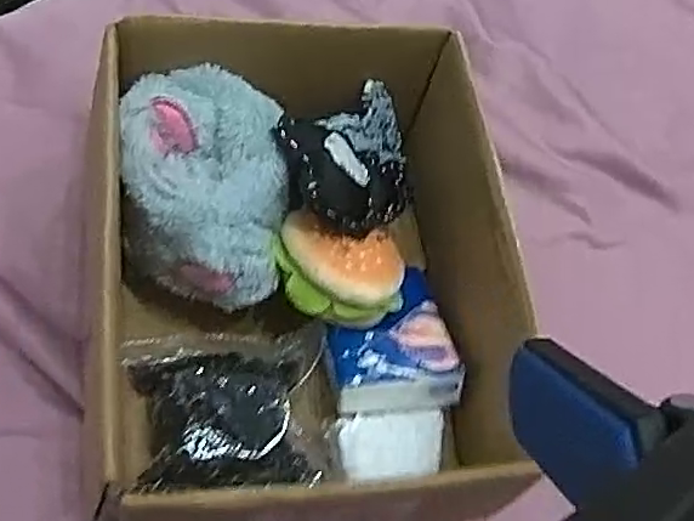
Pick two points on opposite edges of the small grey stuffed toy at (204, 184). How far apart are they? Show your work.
True span ≈ 9.8 cm
Opposite edges: (200, 65), (209, 303)
Apparent span = √((209 − 200)² + (303 − 65)²) = 238 px
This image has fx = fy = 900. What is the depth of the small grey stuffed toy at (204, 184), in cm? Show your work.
Depth = focal length × true span / apparent span = 900 × 9.8 / 238 = 37.1 cm
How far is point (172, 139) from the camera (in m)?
0.36
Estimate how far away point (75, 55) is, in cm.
46.6
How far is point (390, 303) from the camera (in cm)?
35.5
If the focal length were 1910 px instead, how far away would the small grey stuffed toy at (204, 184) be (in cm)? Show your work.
Depth = focal length × true span / apparent span = 1910 × 9.8 / 238 = 78.6 cm
